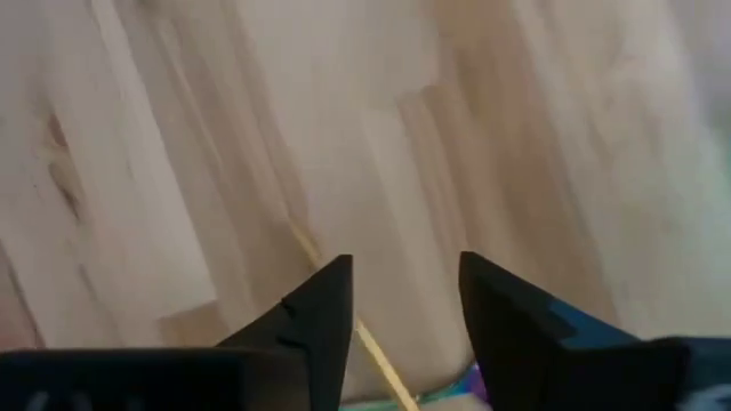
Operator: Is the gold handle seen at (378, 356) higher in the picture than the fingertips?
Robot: no
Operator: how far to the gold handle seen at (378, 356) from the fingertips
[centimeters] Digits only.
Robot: 7.4
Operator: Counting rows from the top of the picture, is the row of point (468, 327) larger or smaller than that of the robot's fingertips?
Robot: larger
